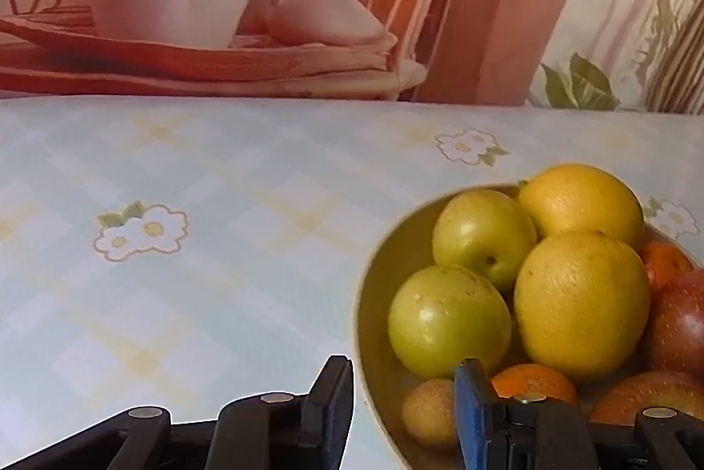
**Question:** Report the depth value at the red apple @ (685, 339).
1. 21.1 centimeters 2. 11.8 centimeters
**Answer:** 1

**Question:** Report the depth value at the green fruit @ (450, 315).
1. 20.9 centimeters 2. 31.7 centimeters
**Answer:** 1

**Question:** Report the depth value at the bowl @ (405, 249).
1. 12.5 centimeters 2. 25.5 centimeters
**Answer:** 2

**Question:** Give your best guess for how wide the green fruit @ (450, 315) is.
1. 2.7 centimeters 2. 4.5 centimeters
**Answer:** 2

